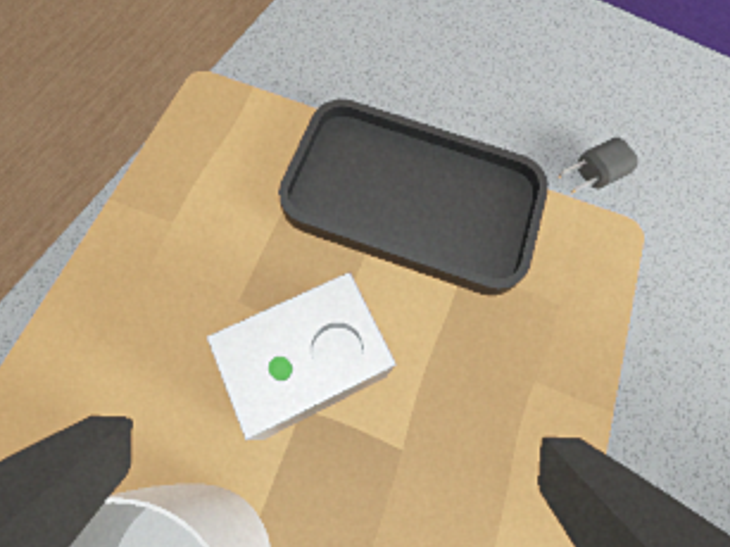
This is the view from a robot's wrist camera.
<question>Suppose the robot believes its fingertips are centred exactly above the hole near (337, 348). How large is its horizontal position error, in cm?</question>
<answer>3.8 centimetres.</answer>
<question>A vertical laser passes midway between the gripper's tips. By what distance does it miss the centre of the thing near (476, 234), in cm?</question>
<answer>14.4 centimetres.</answer>
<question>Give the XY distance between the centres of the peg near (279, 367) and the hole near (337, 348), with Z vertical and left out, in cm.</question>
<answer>2.5 centimetres.</answer>
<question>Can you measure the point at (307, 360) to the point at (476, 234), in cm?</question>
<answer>13.2 centimetres.</answer>
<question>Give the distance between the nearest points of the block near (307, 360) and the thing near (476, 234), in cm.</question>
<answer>3.0 centimetres.</answer>
